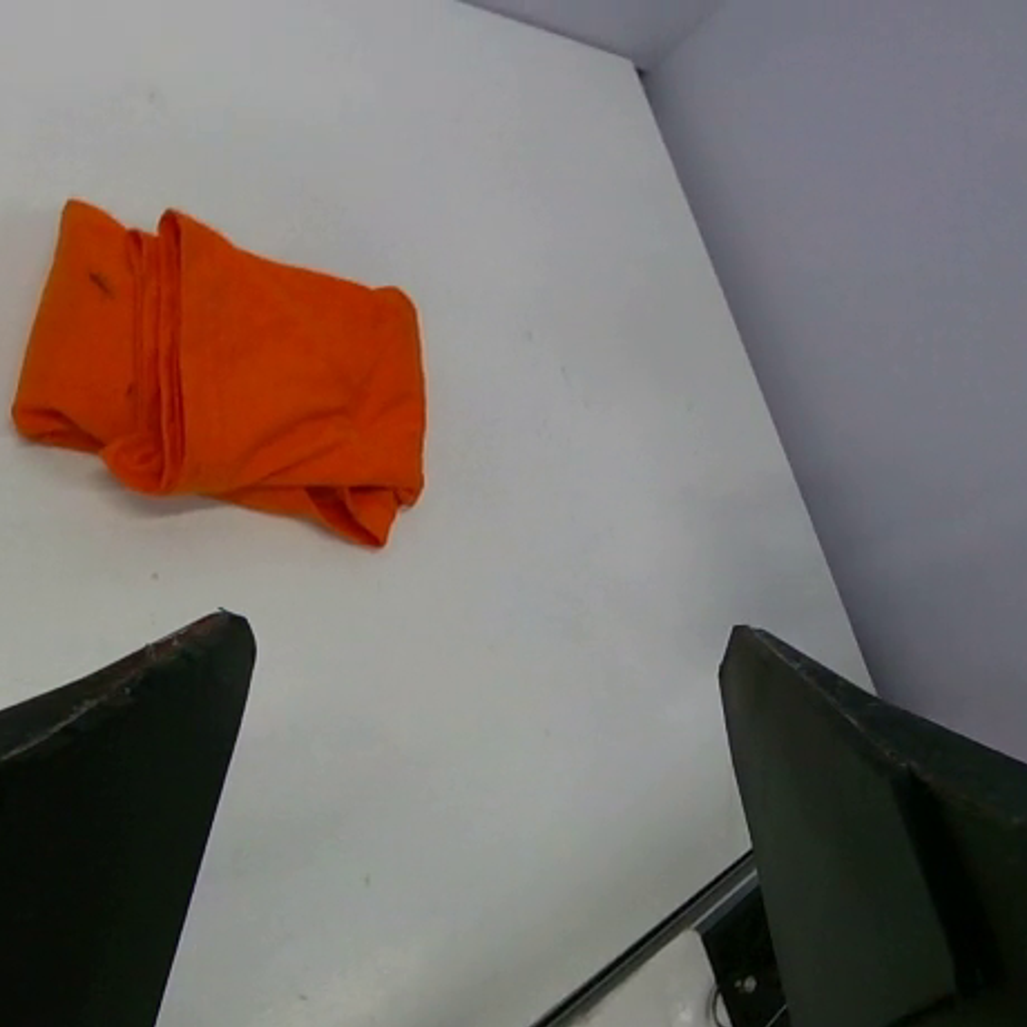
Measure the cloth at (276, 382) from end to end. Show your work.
Physical size ≈ 19.5 cm
Endpoints: (37, 320), (426, 422)
Size in the image = √((426 - 37)² + (422 - 320)²) = 402 px
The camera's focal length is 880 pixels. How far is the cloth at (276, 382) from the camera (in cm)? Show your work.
Depth = focal length · physical size / size in the image = 880 · 19.5 / 402 = 42.7 cm
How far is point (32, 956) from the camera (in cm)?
8.5
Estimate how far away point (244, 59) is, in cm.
53.6
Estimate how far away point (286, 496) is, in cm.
44.3
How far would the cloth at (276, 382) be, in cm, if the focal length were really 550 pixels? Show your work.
Depth = focal length · physical size / size in the image = 550 · 19.5 / 402 = 26.7 cm
